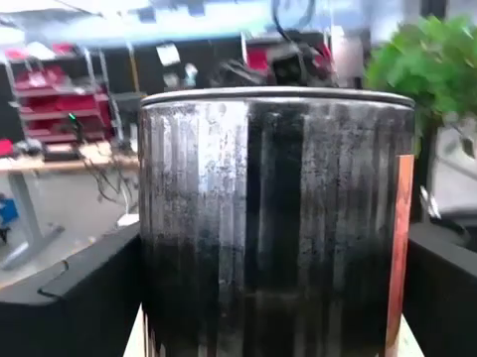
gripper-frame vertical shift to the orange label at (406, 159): Up 1.4 inches.
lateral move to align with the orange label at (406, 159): Right 1.1 inches.
